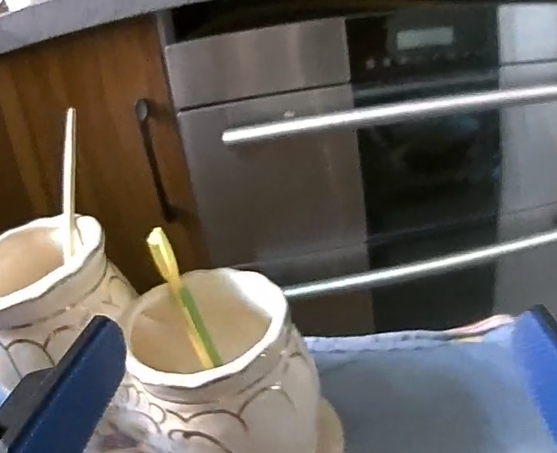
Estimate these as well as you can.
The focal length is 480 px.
Operator: Give me the depth of point 380,430. Roughly is fine.
Robot: 269 millimeters
Operator: depth check: point 108,112 beyond point 119,357?
Robot: yes
Operator: From the camera, how far is point 239,182? Roughly is fine.
Robot: 575 millimeters
